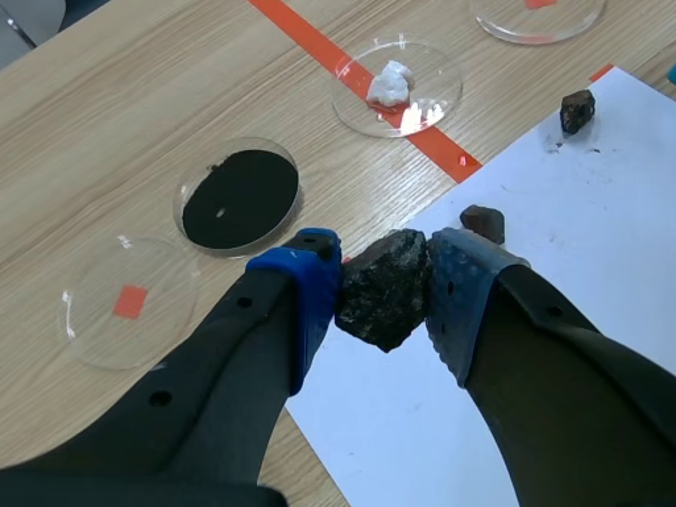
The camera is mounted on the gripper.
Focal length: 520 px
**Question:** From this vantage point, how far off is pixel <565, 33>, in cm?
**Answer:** About 36.1 centimeters

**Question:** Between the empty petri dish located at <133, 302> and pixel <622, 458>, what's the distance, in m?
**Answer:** About 0.303 meters

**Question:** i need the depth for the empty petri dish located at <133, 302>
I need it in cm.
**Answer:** About 32.5 centimeters

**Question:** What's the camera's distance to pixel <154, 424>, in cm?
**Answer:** About 6.9 centimeters

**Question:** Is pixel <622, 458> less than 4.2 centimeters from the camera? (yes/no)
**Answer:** No

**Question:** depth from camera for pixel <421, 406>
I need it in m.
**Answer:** About 0.267 meters

